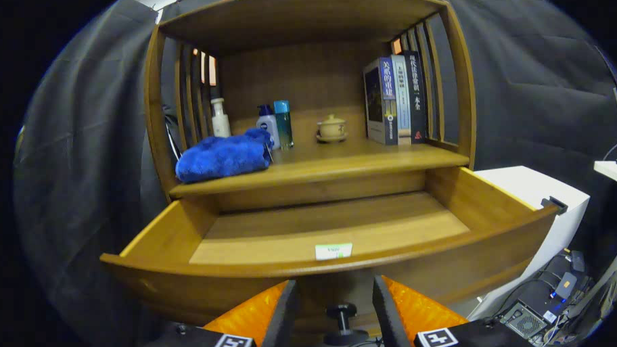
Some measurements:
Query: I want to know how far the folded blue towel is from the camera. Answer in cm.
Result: Depth: 38cm.
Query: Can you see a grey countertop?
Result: Nope
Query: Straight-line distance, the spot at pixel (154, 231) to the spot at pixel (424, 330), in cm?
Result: Approximately 36cm.
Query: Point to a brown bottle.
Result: I can't spot any brown bottle.
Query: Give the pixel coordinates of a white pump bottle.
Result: (221, 118)
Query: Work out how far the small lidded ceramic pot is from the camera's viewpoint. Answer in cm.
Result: The camera is 62cm from the small lidded ceramic pot.
